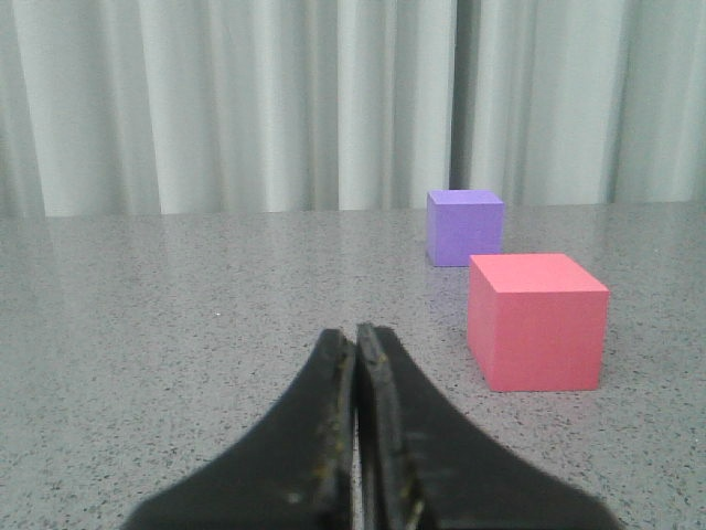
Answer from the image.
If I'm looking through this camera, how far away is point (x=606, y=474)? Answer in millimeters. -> 242 mm
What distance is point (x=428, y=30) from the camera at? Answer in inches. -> 26.1 in
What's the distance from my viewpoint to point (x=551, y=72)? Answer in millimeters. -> 710 mm
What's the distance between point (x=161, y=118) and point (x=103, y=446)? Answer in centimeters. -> 48.2 cm
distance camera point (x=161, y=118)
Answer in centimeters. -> 66.2 cm
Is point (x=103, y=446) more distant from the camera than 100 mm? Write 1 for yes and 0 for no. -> 1
